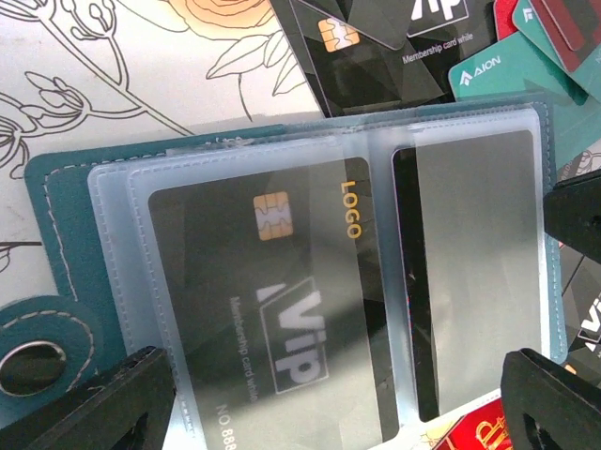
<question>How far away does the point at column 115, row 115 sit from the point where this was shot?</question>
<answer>9.6cm</answer>
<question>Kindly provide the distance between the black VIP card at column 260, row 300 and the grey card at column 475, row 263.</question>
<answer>6.8cm</answer>
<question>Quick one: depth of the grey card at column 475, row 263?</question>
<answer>12.2cm</answer>
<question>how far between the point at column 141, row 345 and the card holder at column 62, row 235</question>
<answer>3.0cm</answer>
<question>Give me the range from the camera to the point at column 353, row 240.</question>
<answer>10.9cm</answer>
